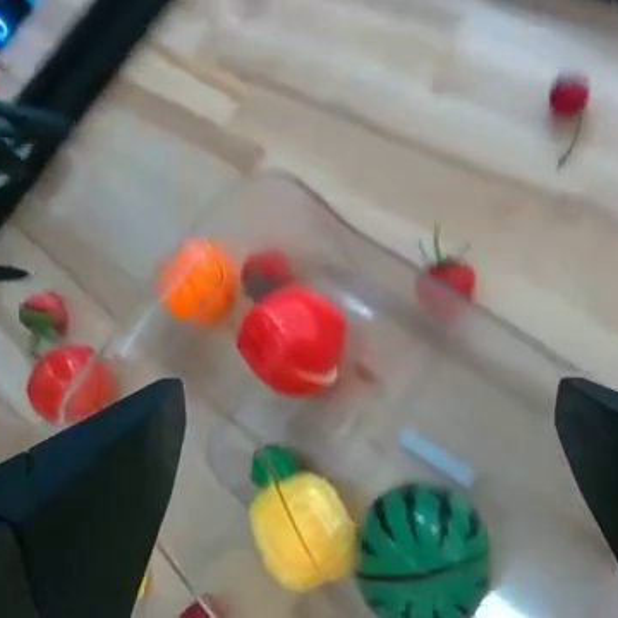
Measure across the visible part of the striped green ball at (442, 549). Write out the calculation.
Physical span: about 5.6 cm
Edge pixels: (359, 549), (488, 549)
Apparent span = 488 - 359 = 129 px
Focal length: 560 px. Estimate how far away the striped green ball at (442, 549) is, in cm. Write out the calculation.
Depth = focal length * physical span / apparent span = 560 * 5.6 / 129 = 24.3 cm
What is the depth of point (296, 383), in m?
0.297
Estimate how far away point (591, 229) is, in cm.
30.5
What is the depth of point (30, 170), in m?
0.494
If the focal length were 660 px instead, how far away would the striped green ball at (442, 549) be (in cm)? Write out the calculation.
Depth = focal length * physical span / apparent span = 660 * 5.6 / 129 = 28.7 cm
